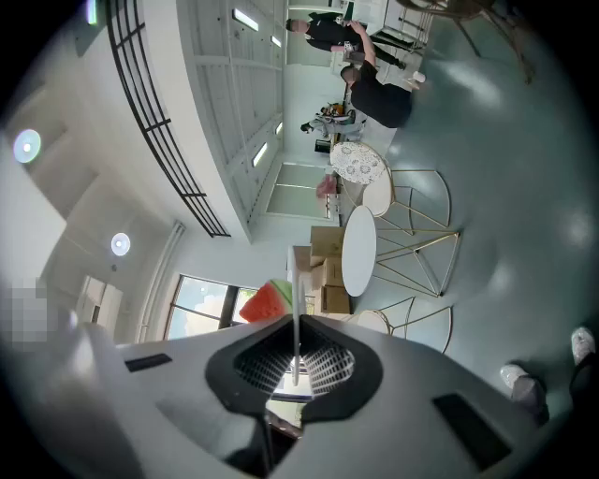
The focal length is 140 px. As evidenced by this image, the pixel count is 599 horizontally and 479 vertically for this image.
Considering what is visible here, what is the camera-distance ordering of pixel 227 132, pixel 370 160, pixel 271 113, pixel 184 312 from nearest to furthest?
pixel 370 160, pixel 227 132, pixel 184 312, pixel 271 113

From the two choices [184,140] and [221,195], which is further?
[221,195]

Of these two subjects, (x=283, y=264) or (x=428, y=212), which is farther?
(x=283, y=264)

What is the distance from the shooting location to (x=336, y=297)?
7.171 ft

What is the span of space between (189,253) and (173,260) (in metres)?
0.563

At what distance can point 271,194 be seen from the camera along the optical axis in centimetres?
484.8

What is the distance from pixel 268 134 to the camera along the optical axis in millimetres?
4148

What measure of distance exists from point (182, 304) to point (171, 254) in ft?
4.620

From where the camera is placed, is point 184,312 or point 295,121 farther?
point 295,121

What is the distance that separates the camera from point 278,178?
539.1cm

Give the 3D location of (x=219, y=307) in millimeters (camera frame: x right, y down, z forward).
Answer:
(-1971, 1539, 3060)

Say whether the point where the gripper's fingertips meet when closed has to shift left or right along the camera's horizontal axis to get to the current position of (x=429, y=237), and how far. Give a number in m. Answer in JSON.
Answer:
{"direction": "right", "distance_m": 0.957}

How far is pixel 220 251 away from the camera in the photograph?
356.6 cm

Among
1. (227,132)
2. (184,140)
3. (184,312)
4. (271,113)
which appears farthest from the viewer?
(271,113)

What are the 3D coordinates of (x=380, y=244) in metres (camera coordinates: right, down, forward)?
(0.931, -0.001, 1.515)

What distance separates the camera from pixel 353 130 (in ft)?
9.123

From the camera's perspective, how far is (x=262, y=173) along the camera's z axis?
4.671m

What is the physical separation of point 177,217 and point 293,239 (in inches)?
133.52

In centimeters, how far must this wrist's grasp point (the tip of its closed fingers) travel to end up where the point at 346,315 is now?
235.2

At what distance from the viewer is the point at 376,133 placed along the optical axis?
199.9cm

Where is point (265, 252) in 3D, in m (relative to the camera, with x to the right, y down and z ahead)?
(-0.900, 0.196, 3.649)

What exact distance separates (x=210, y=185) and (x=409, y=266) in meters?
2.873

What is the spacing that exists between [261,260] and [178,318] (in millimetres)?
2753

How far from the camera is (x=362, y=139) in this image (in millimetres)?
2660

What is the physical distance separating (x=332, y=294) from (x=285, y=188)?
4229 mm

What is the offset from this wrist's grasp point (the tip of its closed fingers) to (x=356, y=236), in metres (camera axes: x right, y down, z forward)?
(0.327, -0.101, 0.669)

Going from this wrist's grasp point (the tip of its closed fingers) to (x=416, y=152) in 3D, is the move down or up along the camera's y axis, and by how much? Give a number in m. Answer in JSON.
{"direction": "up", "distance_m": 0.871}
